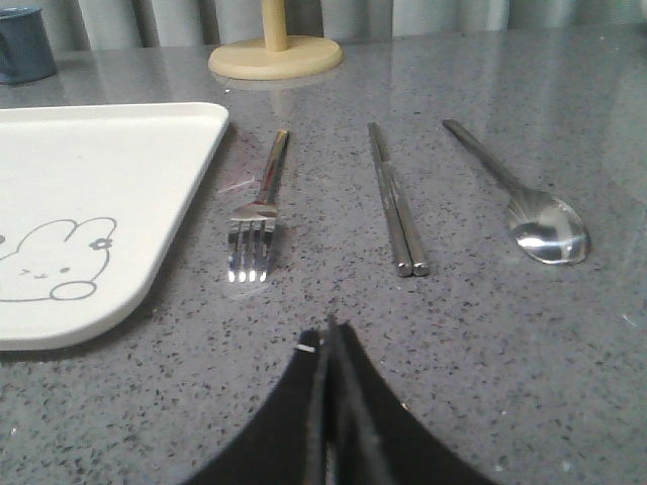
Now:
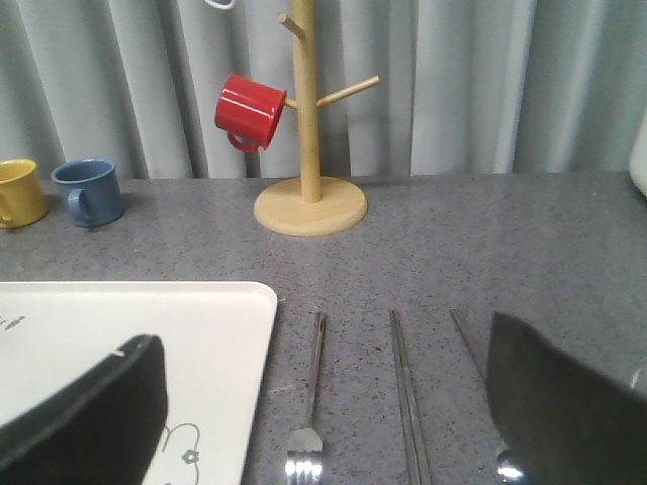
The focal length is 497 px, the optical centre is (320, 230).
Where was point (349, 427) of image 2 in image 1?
[315, 214]
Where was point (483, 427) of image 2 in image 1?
[488, 205]
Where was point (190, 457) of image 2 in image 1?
[100, 244]
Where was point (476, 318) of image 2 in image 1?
[474, 126]
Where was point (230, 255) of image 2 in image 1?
[178, 95]
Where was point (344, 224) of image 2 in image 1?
[314, 67]
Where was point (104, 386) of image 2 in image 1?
on the gripper
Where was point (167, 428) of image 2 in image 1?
[73, 222]
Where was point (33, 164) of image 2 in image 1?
out of view
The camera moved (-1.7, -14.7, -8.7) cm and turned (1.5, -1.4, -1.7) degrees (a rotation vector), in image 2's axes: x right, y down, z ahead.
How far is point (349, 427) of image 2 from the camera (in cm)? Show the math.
In image 1: (315, 214)
Lens distortion: small
With the camera's turn undone = (315, 214) rotated by (-1.5, 1.4, 1.7) degrees = (327, 227)
Disparity in y = 227 - 427 = -200 px
Pixels from centre = 227 - 230 = -3 px
Depth = (focal length * move down - pixels from centre * move ahead) / disparity = (497 * (-14.7) - (-3) * (-8.7)) / (-200) = (-7305.9 - 26.1) / (-200) = -7332 / (-200) = 36.7 cm
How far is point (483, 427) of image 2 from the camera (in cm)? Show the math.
In image 1: (488, 205)
Lens distortion: small
With the camera's turn undone = (488, 205) rotated by (-1.5, 1.4, 1.7) degrees = (502, 223)
Disparity in y = 223 - 427 = -204 px
Pixels from centre = 223 - 230 = -7 px
Depth = (focal length * move down - pixels from centre * move ahead) / disparity = (497 * (-14.7) - (-7) * (-8.7)) / (-204) = (-7305.9 - 60.9) / (-204) = -7366.8 / (-204) = 36.1 cm
